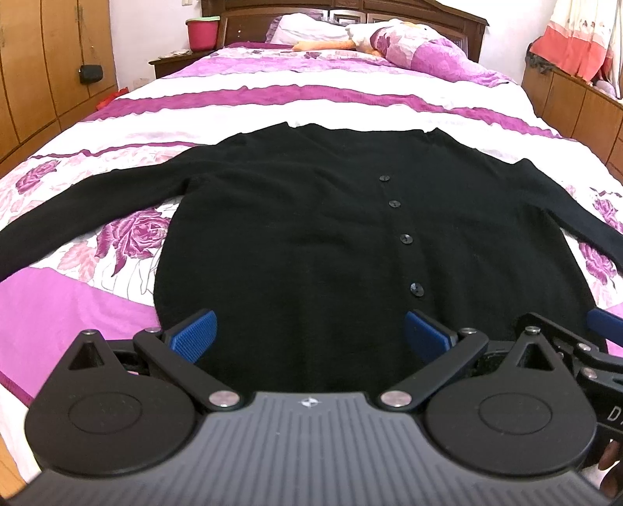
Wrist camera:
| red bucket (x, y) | (203, 33) |
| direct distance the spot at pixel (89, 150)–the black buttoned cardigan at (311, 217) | 19.0 inches |
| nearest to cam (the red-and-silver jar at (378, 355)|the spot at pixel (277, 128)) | can't see any red-and-silver jar |
